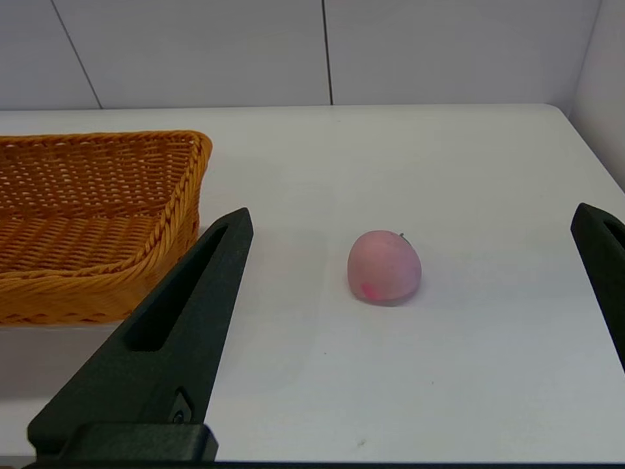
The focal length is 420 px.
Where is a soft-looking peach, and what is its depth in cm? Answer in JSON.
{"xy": [384, 267], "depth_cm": 33.5}
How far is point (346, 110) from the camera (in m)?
0.682
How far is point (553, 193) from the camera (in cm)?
47.7
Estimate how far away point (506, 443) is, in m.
0.261
